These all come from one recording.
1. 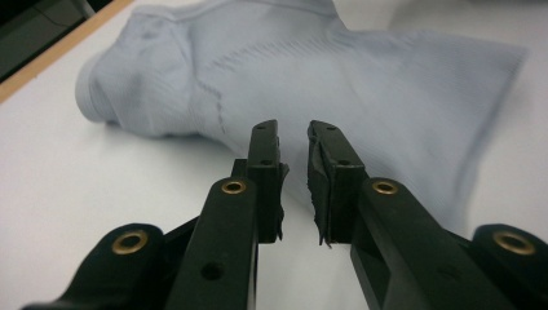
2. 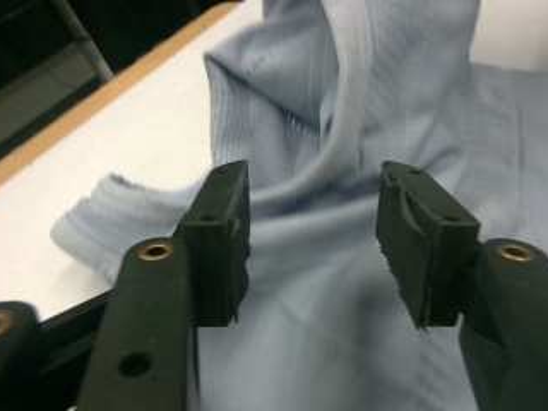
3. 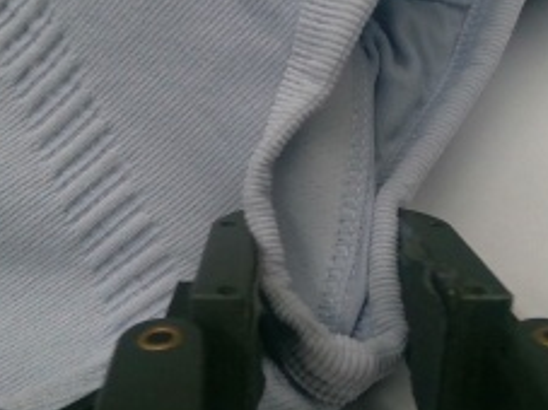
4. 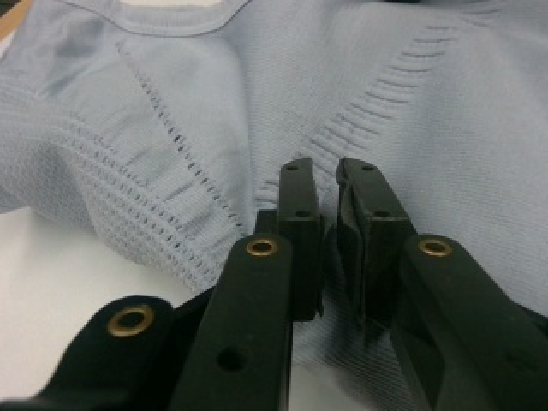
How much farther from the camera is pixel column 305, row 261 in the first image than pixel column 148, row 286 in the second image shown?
3.3 inches

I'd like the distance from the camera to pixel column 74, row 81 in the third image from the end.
approx. 63.7 inches

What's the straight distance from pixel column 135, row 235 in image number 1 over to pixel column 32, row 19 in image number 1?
approx. 71.6 inches

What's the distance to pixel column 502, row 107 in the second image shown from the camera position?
approx. 9.1 inches

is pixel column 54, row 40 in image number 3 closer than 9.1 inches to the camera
yes

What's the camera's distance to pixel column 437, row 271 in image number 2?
approx. 3.0 inches

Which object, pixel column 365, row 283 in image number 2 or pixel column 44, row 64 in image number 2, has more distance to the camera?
pixel column 44, row 64 in image number 2

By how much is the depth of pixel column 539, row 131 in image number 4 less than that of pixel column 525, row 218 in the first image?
1.5 inches

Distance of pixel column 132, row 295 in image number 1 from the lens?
approx. 1.9 inches

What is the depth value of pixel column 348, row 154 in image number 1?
approx. 3.4 inches

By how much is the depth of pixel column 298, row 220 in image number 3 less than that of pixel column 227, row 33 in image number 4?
2.2 inches

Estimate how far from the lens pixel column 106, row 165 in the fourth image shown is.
approx. 4.3 inches

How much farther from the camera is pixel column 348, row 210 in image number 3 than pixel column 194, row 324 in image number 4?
1.2 inches

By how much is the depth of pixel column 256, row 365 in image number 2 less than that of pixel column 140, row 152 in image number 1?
2.5 inches

